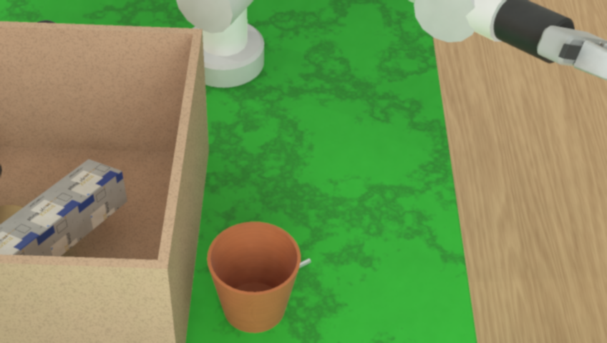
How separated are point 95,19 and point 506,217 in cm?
109.6

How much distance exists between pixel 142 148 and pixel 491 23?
0.402 m

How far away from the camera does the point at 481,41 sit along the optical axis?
243.9 cm

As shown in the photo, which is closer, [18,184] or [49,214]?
[49,214]

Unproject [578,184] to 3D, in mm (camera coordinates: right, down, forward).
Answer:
(598, 29, 2103)

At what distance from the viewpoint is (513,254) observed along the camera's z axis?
6.431 ft

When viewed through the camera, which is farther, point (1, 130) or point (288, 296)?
point (1, 130)

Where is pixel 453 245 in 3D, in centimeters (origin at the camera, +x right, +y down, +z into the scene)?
(15.4, 7.6, 99.3)

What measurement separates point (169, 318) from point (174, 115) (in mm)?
297

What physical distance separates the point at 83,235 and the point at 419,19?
43.9 centimetres

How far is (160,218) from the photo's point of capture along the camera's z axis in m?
1.001

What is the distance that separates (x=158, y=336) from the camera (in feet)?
2.667

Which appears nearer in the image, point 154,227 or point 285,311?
point 285,311

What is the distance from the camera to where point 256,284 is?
94.4 cm

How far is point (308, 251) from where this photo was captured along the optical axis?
98.0 centimetres

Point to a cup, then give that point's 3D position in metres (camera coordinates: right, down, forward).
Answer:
(254, 270), at (-0.048, 0.096, 0.937)

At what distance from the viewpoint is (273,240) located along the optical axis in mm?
908

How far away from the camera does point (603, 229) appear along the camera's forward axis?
6.616 ft
